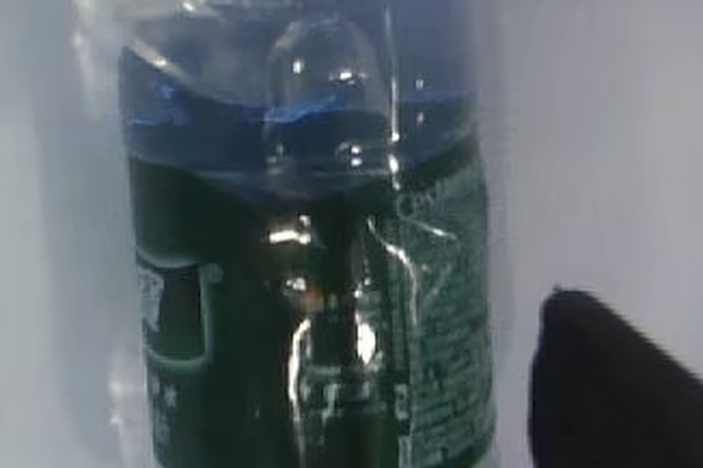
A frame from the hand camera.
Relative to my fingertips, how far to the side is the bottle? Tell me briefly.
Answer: About 0.2 inches to the right.
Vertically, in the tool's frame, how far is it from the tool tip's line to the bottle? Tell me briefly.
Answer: Nudge it 0.7 inches up.
